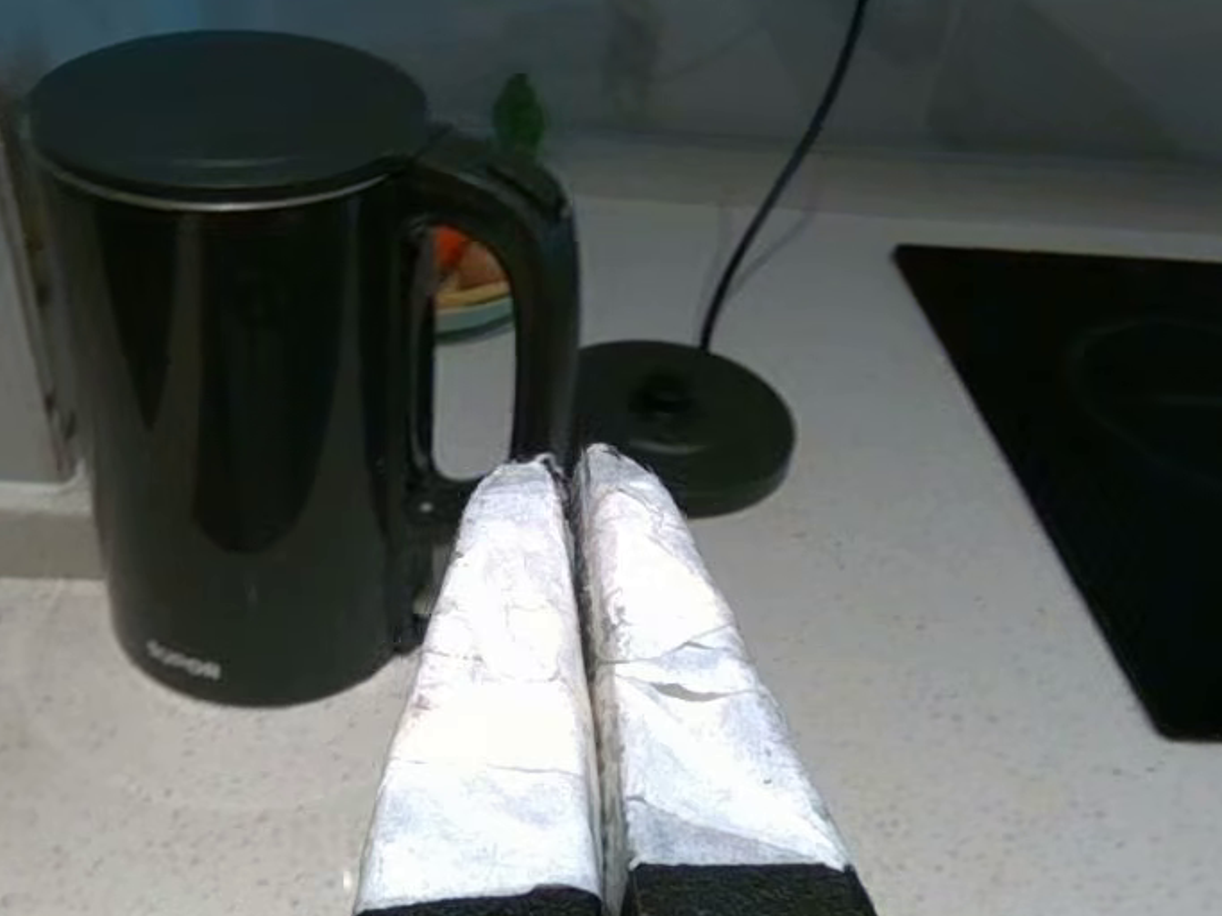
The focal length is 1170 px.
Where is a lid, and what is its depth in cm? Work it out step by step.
Position in the image: (183, 115)
Endpoints: (29, 116), (426, 116)
Span in pixels = 426 - 29 = 397 px
Actual span ≈ 12.3 cm
Depth = focal length · actual span / span in pixels = 1170 · 12.3 / 397 = 36.2 cm
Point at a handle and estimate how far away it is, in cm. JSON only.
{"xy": [485, 190], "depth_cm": 35.0}
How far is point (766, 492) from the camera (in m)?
0.60
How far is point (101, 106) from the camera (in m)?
0.36
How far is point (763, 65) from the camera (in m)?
0.78
